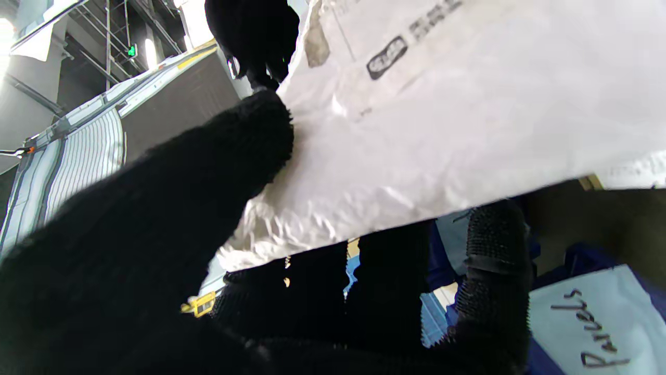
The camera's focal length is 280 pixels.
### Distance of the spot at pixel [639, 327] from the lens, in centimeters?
20.2 cm.

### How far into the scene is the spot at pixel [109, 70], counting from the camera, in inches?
186.6 in.

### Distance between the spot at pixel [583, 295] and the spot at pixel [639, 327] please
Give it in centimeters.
3.5 cm.

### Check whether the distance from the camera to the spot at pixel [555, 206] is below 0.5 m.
Yes.

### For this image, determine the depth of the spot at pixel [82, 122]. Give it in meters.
0.995 m.

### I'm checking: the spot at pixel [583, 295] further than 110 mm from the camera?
Yes.

